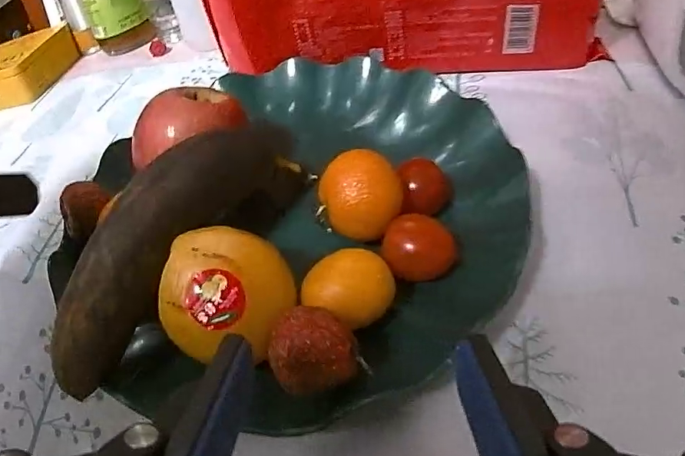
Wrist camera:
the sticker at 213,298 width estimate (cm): 2
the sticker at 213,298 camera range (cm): 15
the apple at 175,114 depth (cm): 22
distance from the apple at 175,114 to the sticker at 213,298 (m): 0.11
